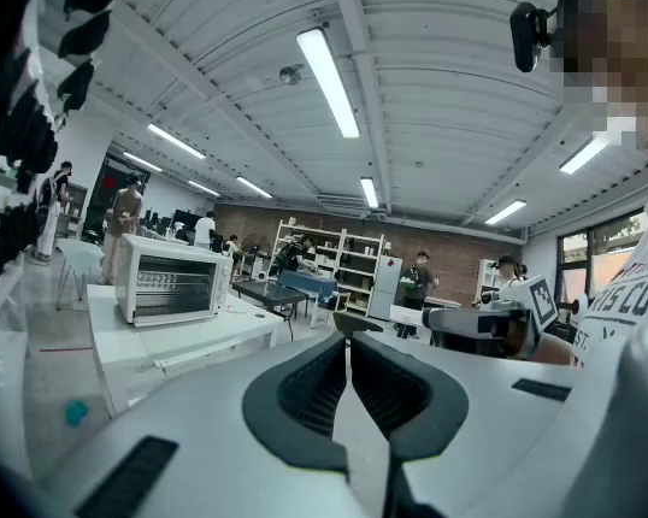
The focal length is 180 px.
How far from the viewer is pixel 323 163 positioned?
10.534ft

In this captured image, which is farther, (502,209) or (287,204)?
(287,204)

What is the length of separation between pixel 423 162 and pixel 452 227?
2384mm

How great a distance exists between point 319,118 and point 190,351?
2.65 meters

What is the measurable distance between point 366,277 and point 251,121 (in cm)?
397.2

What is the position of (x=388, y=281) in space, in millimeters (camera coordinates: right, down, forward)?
(1507, 543, 4108)

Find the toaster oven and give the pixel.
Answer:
(172, 280)

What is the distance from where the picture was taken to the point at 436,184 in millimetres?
2838

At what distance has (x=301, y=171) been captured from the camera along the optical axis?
3811 mm

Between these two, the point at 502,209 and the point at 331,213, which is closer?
the point at 502,209

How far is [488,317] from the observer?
14.6 cm

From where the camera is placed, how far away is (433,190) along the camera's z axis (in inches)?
121.57

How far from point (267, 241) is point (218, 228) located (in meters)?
2.19

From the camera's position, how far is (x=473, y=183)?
7.757 feet

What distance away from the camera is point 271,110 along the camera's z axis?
6.558ft

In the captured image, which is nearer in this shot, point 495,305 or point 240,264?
point 495,305

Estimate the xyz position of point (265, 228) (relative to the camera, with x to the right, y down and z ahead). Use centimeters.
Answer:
(-173.3, -88.9, 524.6)

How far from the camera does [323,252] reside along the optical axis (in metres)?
4.90
